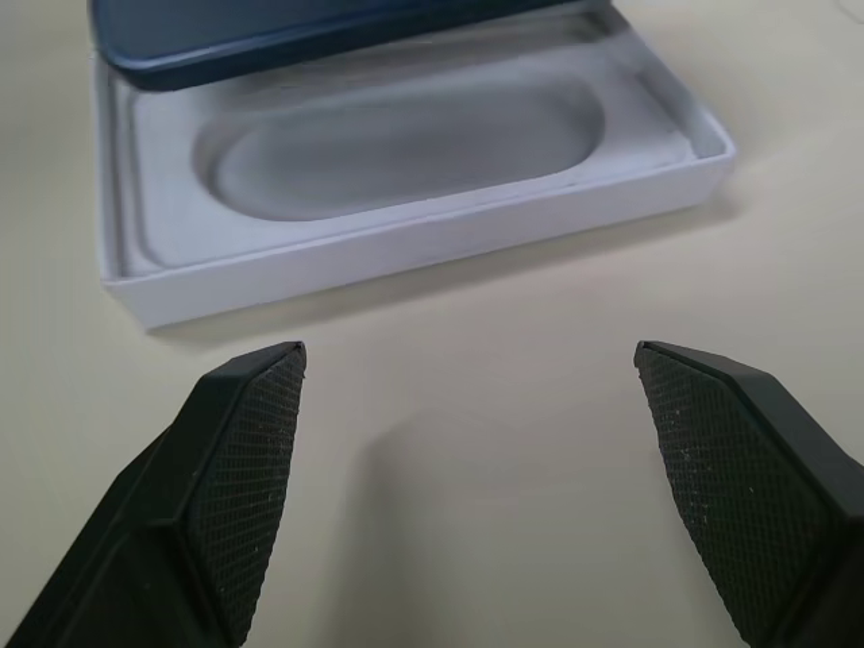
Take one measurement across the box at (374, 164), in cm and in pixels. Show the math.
Physical span ~ 19.0 cm
Edge pixels: (100, 198), (716, 123)
Span in pixels = sqrt((716 - 100)**2 + (198 - 123)**2) = 621 px
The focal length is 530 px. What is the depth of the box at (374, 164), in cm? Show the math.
Depth = focal length * physical span / span in pixels = 530 * 19.0 / 621 = 16.2 cm
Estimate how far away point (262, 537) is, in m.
0.076
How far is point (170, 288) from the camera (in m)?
0.139
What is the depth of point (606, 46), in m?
0.205
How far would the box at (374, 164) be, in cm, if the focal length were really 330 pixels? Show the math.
Depth = focal length * physical span / span in pixels = 330 * 19.0 / 621 = 10.1 cm
